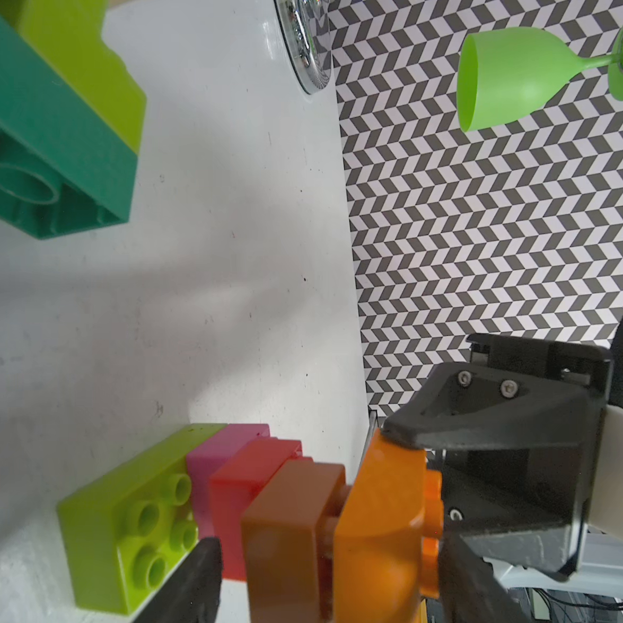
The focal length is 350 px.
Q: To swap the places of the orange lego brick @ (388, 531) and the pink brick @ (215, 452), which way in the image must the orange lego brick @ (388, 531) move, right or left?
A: Left.
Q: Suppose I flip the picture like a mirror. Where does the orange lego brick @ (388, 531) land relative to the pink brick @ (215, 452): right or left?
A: Left.
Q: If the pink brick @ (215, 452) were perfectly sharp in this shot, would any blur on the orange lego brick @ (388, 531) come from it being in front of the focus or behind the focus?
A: In front of the focus.
